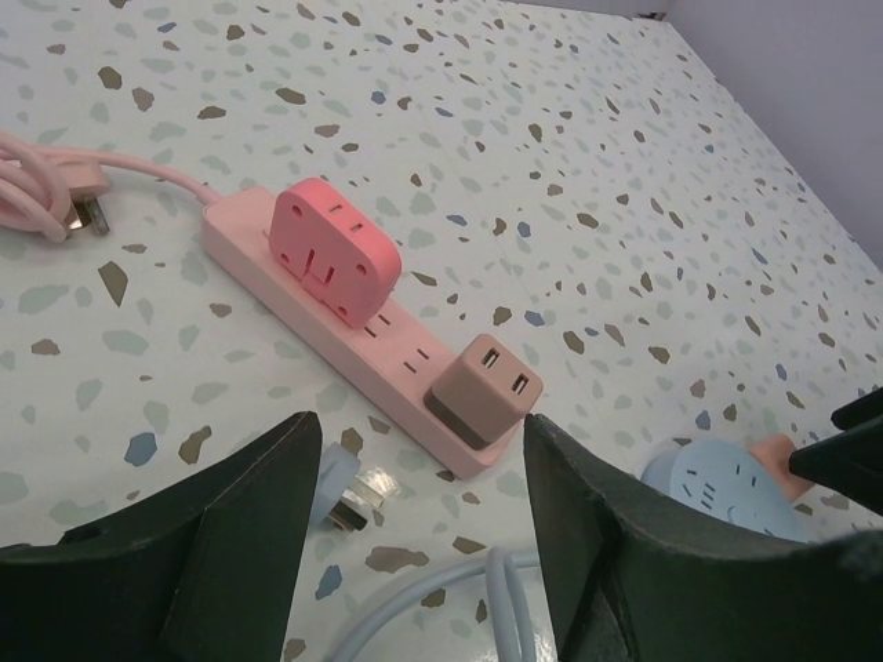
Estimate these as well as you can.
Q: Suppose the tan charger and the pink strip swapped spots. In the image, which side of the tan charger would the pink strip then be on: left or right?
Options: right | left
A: right
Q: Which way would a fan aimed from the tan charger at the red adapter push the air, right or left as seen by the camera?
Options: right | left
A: left
